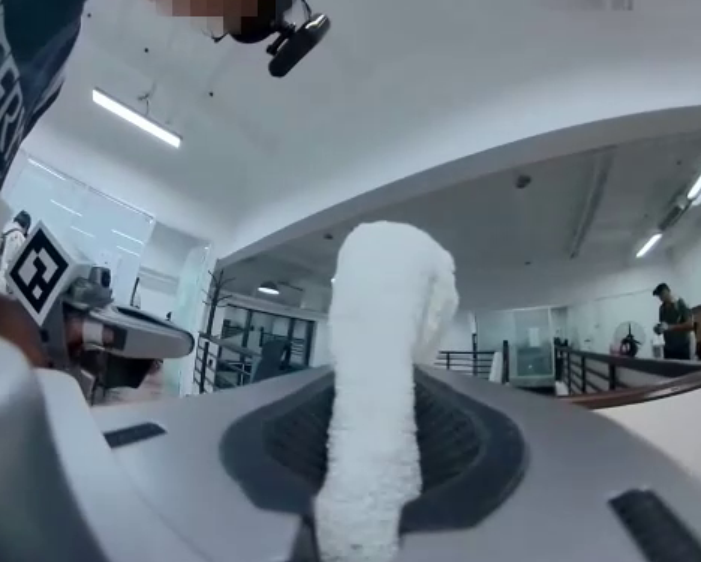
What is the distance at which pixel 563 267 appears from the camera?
374.4 centimetres

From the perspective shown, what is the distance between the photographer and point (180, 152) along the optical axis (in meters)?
2.737

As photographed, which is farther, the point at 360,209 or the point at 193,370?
the point at 193,370

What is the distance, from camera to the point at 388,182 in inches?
51.30

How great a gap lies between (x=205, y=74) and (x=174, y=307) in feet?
10.670

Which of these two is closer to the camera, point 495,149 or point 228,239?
point 495,149

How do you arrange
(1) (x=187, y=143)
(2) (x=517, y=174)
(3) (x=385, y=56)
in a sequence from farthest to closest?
(1) (x=187, y=143) > (2) (x=517, y=174) > (3) (x=385, y=56)

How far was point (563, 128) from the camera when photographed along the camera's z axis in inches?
24.56

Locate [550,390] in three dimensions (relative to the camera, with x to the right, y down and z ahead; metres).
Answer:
(4.477, 2.744, 3.885)

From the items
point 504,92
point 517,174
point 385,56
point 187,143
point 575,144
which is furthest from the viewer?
point 187,143

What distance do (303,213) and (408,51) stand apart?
1946mm

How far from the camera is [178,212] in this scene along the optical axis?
2.775 metres

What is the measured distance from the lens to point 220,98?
2150 mm

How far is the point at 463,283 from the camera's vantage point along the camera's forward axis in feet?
17.974

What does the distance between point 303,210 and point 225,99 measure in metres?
2.049

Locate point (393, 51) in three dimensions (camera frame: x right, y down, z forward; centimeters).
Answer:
(35.2, -225.4, 153.9)

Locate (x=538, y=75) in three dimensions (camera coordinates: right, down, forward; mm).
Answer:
(1094, -1201, 725)

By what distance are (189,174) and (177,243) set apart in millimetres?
1044

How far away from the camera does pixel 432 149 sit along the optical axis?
1.140 m

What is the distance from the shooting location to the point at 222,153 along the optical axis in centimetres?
304.3

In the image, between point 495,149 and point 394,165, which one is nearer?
point 495,149

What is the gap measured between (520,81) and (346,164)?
4.567 ft

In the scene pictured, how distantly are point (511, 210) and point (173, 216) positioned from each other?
5140 millimetres
